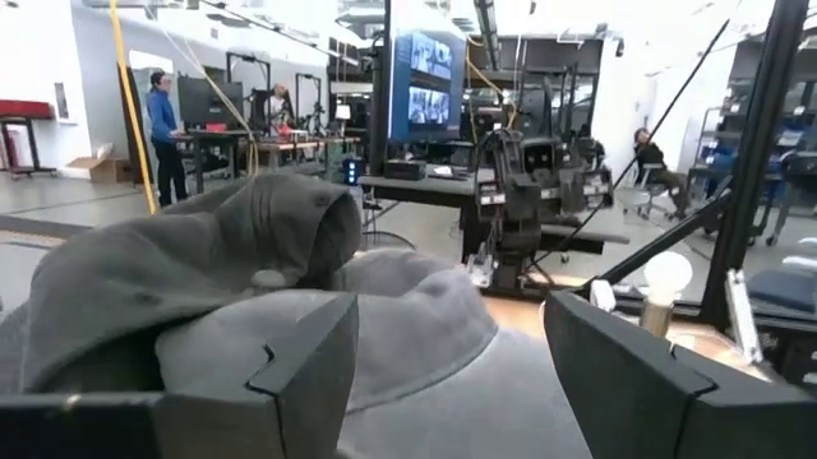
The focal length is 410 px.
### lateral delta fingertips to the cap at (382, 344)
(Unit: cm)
2.3 cm to the left

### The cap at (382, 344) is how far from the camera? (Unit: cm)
17.1 cm

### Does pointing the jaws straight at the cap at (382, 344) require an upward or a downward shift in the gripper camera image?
down

